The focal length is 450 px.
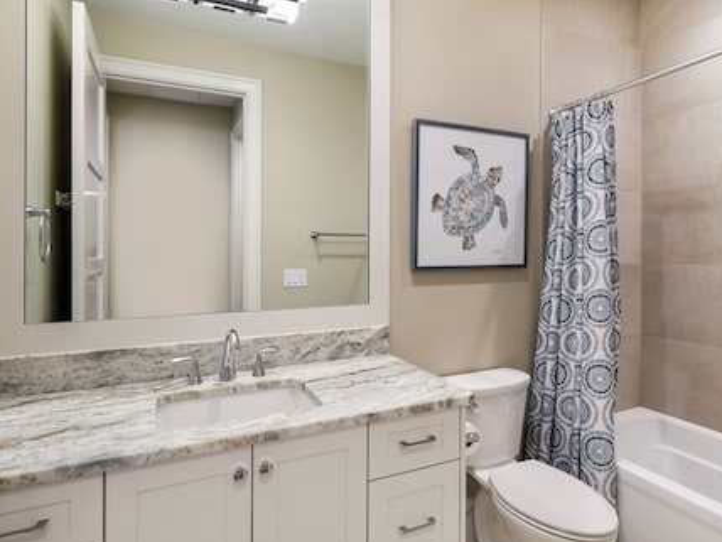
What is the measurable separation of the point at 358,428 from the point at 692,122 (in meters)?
2.20

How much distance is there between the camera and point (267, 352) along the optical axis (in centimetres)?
160

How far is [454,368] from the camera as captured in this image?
1.96 m

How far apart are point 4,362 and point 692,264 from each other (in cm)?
276

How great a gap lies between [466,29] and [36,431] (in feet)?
6.61

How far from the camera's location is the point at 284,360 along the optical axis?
164 centimetres

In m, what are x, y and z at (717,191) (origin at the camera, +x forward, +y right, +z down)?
(2.02, 1.69, -0.38)

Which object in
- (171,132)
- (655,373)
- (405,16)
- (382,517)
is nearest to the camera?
(382,517)

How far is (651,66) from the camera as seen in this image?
230cm

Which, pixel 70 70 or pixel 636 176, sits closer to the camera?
pixel 70 70

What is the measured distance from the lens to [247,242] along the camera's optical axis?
5.39ft

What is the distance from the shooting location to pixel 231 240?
5.31 feet

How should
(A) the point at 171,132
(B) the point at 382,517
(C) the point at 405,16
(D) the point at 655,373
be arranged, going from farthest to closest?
(D) the point at 655,373 > (C) the point at 405,16 > (A) the point at 171,132 > (B) the point at 382,517

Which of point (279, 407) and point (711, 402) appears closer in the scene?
point (279, 407)

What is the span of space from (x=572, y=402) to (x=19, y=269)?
78.7 inches

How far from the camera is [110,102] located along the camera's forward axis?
1468 millimetres

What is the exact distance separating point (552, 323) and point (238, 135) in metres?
1.51

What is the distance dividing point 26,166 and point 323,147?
0.91 metres

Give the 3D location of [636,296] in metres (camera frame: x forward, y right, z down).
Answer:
(2.40, 1.52, 0.14)

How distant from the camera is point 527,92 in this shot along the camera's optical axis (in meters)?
2.04

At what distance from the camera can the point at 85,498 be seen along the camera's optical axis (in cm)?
100

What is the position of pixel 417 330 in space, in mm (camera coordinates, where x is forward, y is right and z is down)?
(1885, 241, 241)

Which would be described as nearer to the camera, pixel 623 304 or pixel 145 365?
pixel 145 365
